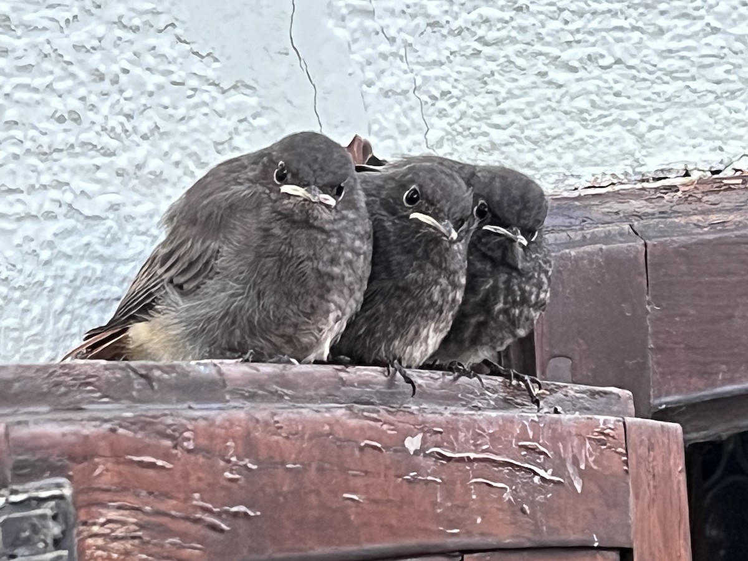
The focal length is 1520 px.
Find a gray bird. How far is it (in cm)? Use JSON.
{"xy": [251, 262], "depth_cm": 48.8}
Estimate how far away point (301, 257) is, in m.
0.481
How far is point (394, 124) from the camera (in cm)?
59.1
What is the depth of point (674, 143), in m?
0.604
